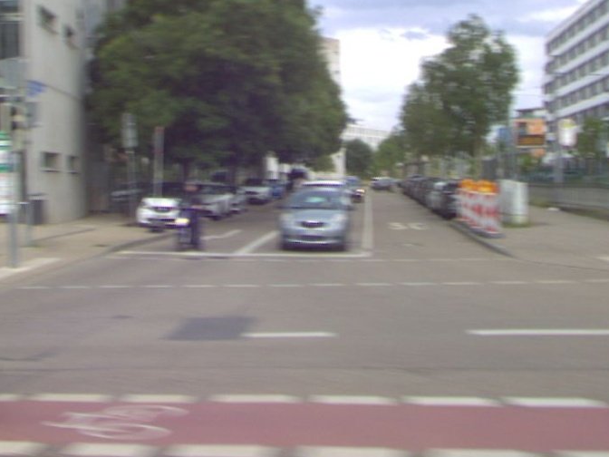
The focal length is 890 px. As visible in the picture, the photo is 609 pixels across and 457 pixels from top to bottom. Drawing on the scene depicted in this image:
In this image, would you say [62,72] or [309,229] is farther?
[62,72]

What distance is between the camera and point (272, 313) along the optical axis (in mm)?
11025

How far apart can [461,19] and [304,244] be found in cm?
1466

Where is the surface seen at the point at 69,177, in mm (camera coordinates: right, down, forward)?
(-8001, -1677, 29578)

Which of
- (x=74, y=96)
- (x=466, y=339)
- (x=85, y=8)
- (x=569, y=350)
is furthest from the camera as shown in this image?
(x=85, y=8)

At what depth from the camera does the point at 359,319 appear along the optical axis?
10.3m

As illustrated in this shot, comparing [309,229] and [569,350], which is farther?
[309,229]

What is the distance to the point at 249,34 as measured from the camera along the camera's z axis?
96.3 ft

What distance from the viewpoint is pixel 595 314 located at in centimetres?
1013

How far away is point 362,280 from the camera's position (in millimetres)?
14561

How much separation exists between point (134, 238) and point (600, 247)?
11.4m

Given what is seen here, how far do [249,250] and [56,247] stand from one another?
179 inches

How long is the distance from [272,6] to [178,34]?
3.29 metres

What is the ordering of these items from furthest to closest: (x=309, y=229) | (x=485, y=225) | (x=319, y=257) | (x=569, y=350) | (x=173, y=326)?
(x=485, y=225) → (x=309, y=229) → (x=319, y=257) → (x=173, y=326) → (x=569, y=350)

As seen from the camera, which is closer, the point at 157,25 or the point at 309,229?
the point at 309,229

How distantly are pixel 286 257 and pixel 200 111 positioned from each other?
501 inches

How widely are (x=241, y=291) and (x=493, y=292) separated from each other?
3.58 m

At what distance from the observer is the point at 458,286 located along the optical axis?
13.3 meters

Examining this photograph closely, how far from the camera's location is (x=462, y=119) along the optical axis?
3414 centimetres

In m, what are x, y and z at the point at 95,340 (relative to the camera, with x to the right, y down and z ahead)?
(-2.21, 1.13, 9.27)

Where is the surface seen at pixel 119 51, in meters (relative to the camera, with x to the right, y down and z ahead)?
(-6.50, -5.94, 30.44)

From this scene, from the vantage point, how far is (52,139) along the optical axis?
89.7ft

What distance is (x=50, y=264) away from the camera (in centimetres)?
1768
